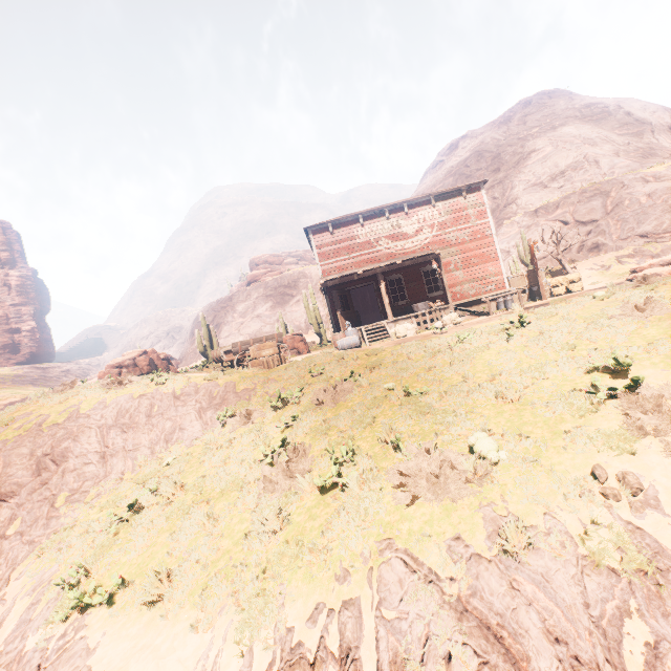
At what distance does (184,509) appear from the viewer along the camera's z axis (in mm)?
7266

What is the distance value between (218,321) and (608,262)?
51.5 metres

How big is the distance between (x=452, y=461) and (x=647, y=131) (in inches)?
2264

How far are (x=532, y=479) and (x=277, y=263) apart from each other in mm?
61459

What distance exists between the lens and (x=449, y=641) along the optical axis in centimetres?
358

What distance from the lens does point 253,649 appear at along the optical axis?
4184 mm

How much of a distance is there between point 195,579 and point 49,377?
62.3 meters

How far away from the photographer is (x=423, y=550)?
14.5 ft

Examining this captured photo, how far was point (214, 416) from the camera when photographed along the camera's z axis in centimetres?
1193

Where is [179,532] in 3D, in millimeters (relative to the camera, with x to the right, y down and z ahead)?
(-3047, 3848, 6566)

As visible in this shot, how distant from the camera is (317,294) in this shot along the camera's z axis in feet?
161

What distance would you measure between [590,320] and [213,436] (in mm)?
11147

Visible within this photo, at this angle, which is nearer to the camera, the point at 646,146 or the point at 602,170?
the point at 602,170

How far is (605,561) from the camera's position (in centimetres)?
366

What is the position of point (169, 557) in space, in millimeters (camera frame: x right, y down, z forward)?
(-3059, 4082, 6176)

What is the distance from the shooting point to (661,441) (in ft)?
15.6

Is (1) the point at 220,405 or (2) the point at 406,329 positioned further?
(2) the point at 406,329

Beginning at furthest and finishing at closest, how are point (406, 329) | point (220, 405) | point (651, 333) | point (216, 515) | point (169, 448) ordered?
point (406, 329)
point (220, 405)
point (169, 448)
point (651, 333)
point (216, 515)

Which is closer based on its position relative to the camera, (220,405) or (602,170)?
(220,405)

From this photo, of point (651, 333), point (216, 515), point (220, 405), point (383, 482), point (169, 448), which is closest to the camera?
point (383, 482)

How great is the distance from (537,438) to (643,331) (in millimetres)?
4627

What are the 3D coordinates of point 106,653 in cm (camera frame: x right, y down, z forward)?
(-330, 459, 484)

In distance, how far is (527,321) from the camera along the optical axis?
10.8 meters
